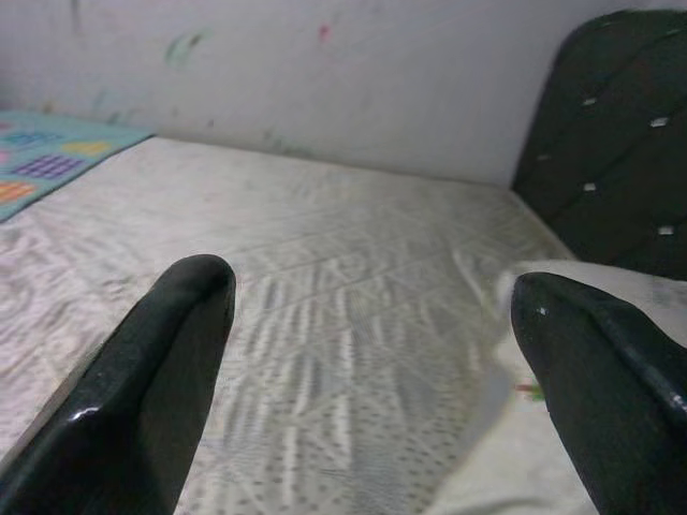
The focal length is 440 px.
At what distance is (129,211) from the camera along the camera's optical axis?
36.61 inches

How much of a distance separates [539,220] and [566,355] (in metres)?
1.27

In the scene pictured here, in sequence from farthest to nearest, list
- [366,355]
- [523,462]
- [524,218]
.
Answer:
[524,218] → [366,355] → [523,462]

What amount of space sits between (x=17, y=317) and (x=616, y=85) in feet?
4.09

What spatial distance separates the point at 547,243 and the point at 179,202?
2.992 feet

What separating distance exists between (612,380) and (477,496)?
393mm

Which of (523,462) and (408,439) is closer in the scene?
(523,462)

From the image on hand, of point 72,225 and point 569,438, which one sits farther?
point 72,225

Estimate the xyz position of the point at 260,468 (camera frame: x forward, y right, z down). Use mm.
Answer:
(470, -96, 228)

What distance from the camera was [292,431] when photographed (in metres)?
0.52

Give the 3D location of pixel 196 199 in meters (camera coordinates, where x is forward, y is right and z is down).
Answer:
(1.032, -0.360, -0.136)

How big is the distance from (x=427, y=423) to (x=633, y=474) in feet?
1.75

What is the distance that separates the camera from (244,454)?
0.48 meters

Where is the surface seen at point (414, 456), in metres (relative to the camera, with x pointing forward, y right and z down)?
(0.516, 0.077, 0.236)

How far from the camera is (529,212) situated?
1.29 m

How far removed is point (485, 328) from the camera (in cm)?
77.2

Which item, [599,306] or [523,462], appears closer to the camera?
[599,306]

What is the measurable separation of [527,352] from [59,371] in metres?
0.61

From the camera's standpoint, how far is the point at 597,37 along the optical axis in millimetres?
1131

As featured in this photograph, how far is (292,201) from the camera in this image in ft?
3.64

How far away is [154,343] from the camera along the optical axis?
0.216ft

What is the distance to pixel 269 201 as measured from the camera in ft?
3.57

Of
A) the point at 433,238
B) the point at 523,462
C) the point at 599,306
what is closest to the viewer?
the point at 599,306
